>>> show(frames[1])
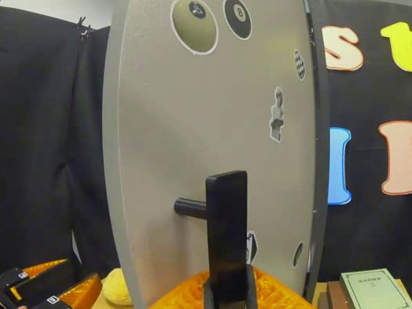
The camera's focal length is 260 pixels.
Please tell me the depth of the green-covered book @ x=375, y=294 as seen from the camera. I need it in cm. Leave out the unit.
46.4
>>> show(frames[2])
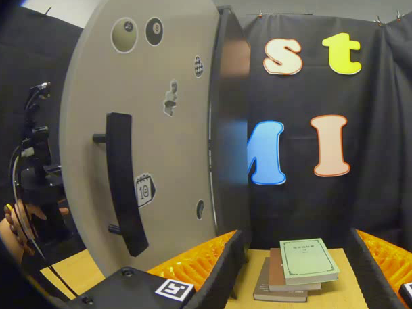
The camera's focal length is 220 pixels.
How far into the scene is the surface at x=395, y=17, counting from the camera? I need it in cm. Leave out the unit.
54.3
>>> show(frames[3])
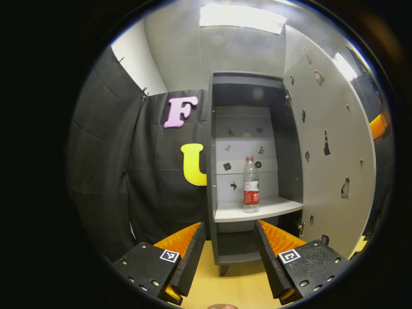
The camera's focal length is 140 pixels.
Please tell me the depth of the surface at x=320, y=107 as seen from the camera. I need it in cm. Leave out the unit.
28.4
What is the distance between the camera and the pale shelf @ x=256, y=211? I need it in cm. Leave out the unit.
43.4
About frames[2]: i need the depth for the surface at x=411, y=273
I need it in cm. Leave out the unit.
4.9
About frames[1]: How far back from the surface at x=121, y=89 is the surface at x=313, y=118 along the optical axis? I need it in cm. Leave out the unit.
24.1
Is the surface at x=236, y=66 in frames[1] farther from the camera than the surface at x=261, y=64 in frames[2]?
No.
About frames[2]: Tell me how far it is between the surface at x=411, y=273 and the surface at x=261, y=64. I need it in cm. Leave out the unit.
94.3
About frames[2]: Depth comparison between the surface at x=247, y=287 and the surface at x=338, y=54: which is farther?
surface at x=338, y=54
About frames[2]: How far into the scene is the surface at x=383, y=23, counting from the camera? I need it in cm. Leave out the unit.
58.5
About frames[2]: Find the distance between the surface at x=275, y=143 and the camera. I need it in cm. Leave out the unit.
82.3
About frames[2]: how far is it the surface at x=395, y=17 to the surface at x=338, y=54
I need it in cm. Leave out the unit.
46.5
